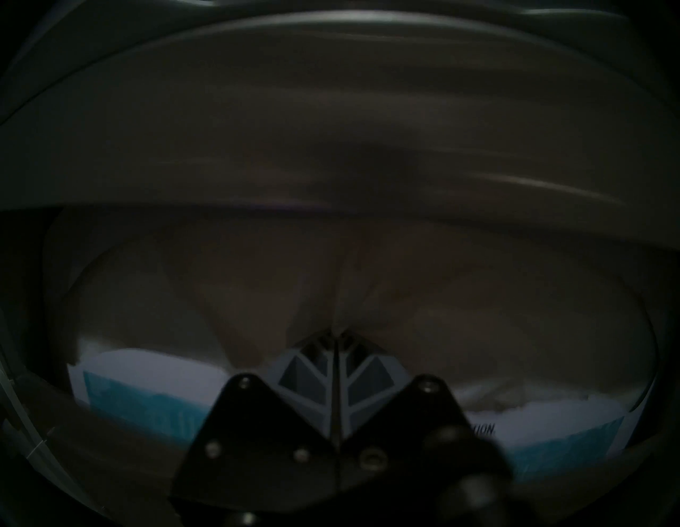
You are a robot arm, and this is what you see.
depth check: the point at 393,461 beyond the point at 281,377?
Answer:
no
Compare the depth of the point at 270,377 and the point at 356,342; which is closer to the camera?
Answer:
point at 270,377
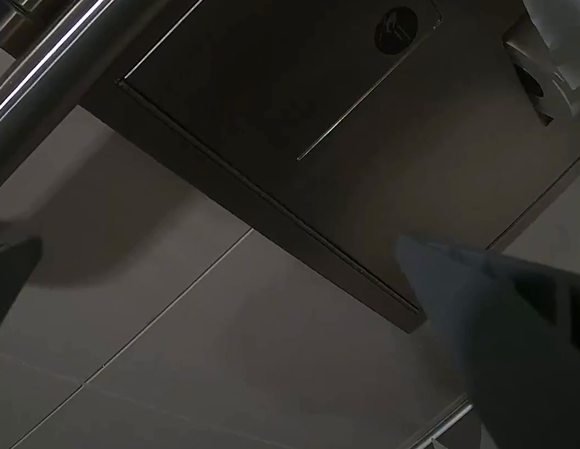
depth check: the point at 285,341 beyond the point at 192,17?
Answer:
yes
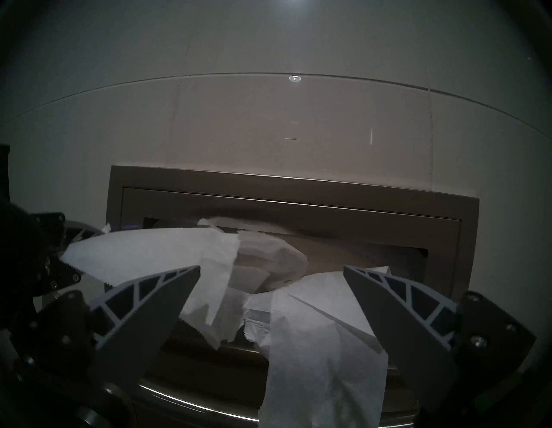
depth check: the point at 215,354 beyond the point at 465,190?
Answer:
yes
